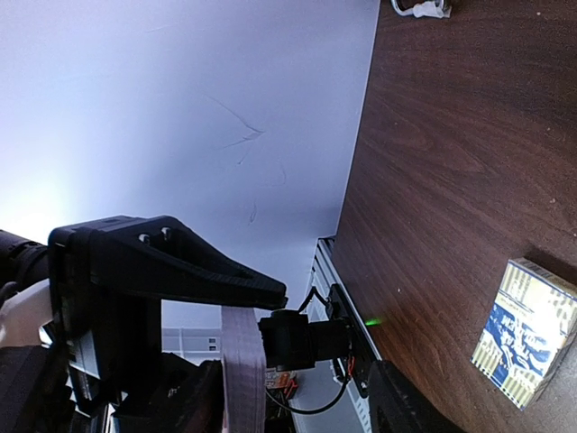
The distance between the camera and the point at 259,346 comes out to 0.088 metres.
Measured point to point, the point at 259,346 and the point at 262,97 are 0.435 metres apart.
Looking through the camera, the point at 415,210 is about 0.319 metres away.
